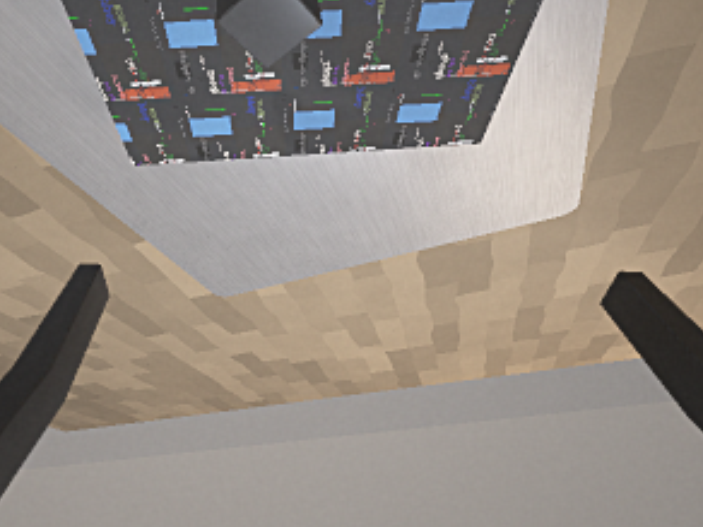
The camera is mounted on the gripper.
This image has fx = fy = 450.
* **dist the point at (352,61) to the block at (268,3) (centimetres):** 7.0
* **the point at (290,68) camera depth (centimetres):** 20.7
* **the block at (268,3) camera range (centimetres):** 14.8
